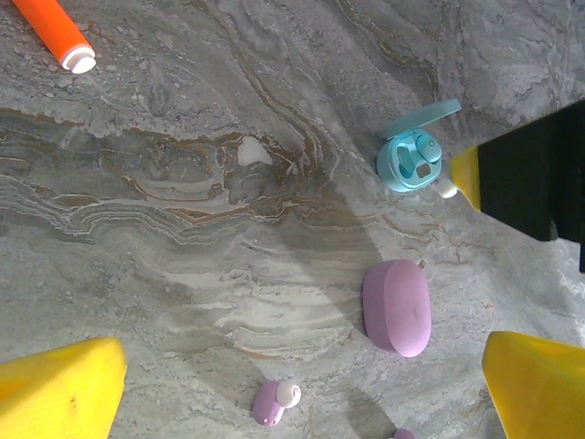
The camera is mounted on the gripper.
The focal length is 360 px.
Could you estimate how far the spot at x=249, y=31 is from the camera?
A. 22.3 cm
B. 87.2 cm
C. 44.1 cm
A. 22.3 cm
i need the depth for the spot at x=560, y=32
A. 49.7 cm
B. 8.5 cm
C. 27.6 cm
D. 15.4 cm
A. 49.7 cm
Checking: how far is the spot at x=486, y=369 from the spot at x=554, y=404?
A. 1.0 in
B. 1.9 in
A. 1.0 in
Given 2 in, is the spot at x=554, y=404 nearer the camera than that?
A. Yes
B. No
B. No
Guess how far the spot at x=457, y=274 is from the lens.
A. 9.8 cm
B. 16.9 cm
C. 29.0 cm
C. 29.0 cm
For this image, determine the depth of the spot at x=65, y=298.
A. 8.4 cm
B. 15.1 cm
B. 15.1 cm
